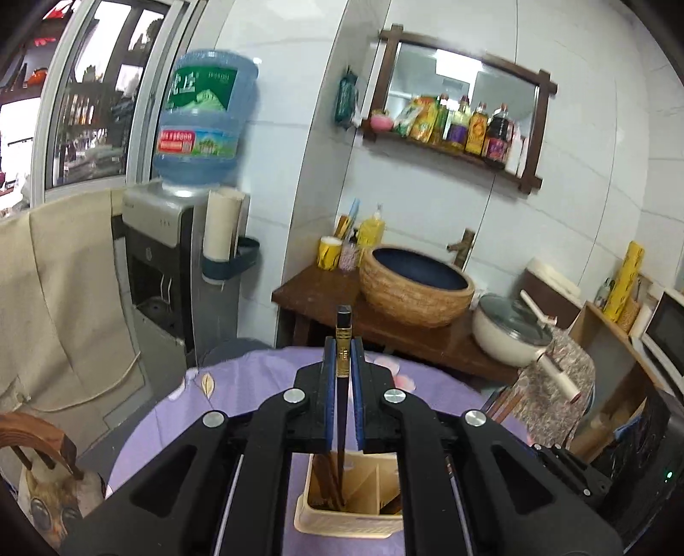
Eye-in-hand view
depth at the surface at (x=323, y=402) - 78 millimeters
3D dist the surface at (x=355, y=162) to the surface at (x=417, y=348) - 772 millimeters
camera depth of the surface at (x=355, y=162) - 1026 millimeters
nearer item, the surface at (x=417, y=348) vs the surface at (x=294, y=471) - the surface at (x=294, y=471)
depth of the surface at (x=477, y=276) - 1019 millimeters
nearer to lens (the surface at (x=542, y=127) / the surface at (x=205, y=168)) - the surface at (x=205, y=168)
